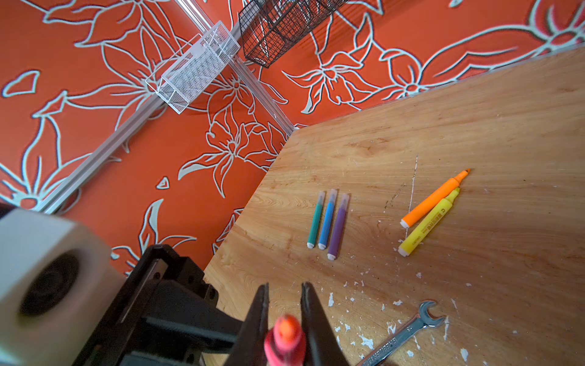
If the arm carries something sideways from the green pen near column 311, row 240 to the orange pen near column 425, row 206, which direction does it move across the picture, right or left?
right
In a horizontally mirrored copy of this shot, the blue marker pen near column 327, row 220 sits on which side of the orange pen near column 425, row 206, left or right?
right
Trimming a strip off just one side edge, which side, left or right, would you crop to cut out the green pen near column 311, row 240 but keep the yellow pen near column 443, row 206?
left
To stop the yellow pen near column 443, row 206 from being pushed sideways into the blue marker pen near column 327, row 220, which side of the yellow pen near column 443, row 206 should a stopper go on, right or left, as the camera sees it?
left
If they were exactly equal in size, which would fill more of the frame: the blue marker pen near column 327, row 220 or the yellow pen near column 443, row 206?
the yellow pen
